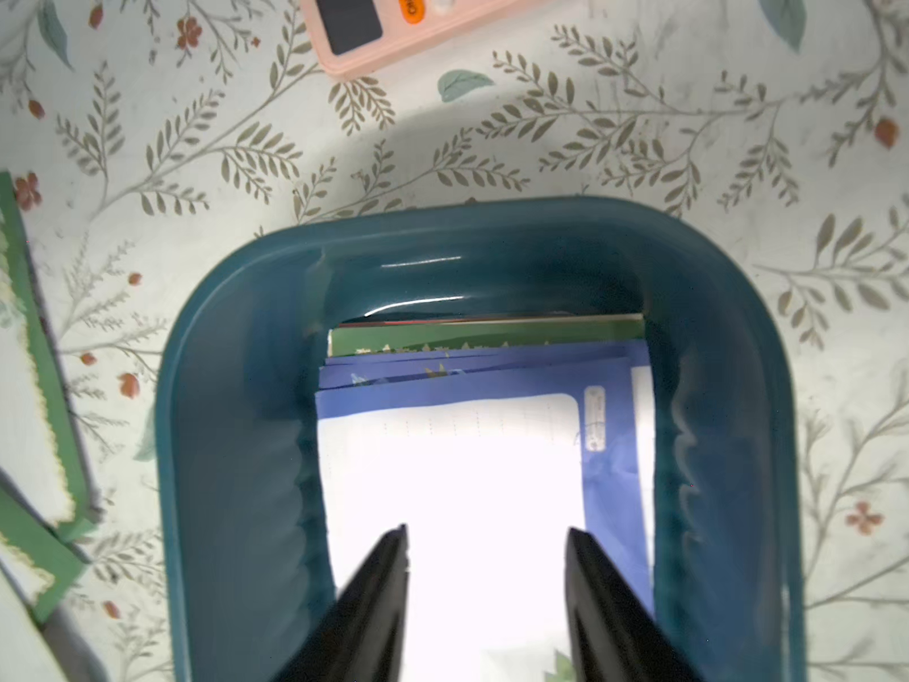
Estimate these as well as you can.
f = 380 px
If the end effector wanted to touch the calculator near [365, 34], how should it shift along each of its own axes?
5.0 cm to the left, 11.9 cm up and 11.7 cm forward
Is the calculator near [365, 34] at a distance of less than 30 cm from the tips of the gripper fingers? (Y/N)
Y
